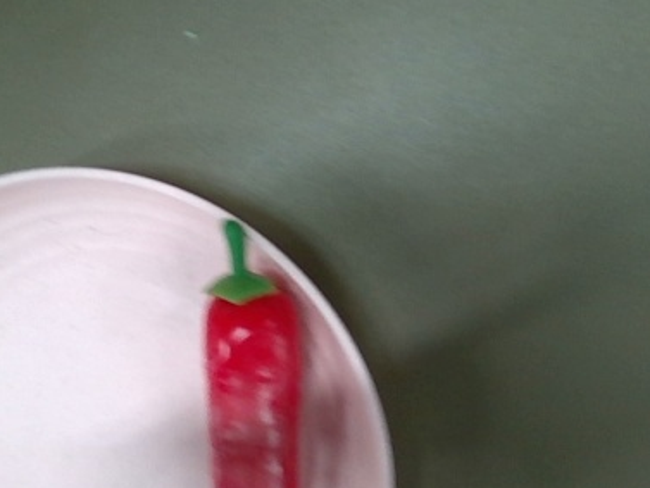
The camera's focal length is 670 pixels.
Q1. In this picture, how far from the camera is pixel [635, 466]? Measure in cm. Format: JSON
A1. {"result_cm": 21.5}

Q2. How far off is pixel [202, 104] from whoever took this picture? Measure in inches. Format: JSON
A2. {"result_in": 8.7}

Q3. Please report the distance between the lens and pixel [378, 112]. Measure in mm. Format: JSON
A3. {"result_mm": 215}

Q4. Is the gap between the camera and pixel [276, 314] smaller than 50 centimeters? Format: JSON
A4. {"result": true}

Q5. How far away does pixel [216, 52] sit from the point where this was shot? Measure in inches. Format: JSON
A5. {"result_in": 8.6}

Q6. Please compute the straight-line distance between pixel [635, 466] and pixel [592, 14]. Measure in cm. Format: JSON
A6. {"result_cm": 14.2}

